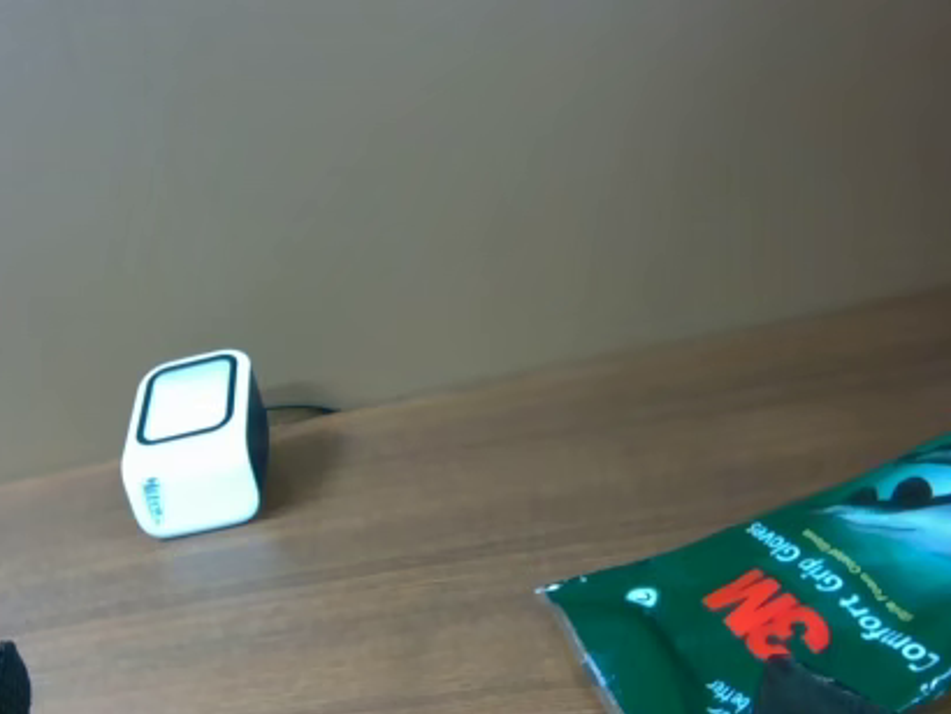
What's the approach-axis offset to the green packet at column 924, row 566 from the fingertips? 0.178 metres
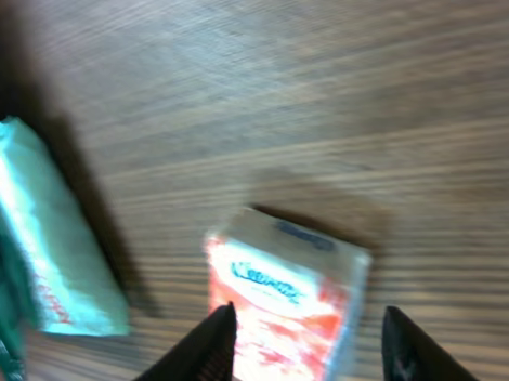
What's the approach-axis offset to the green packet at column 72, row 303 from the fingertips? 0.063 metres
